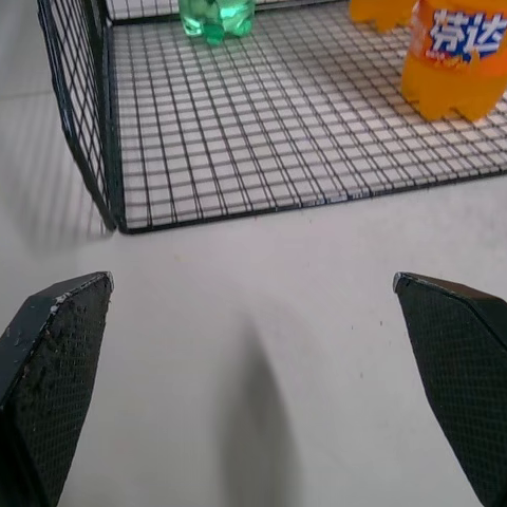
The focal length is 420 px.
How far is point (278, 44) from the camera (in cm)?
32.2
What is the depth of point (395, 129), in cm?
24.9
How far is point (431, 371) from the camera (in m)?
0.087
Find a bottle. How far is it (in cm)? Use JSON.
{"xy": [210, 20], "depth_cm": 30.3}
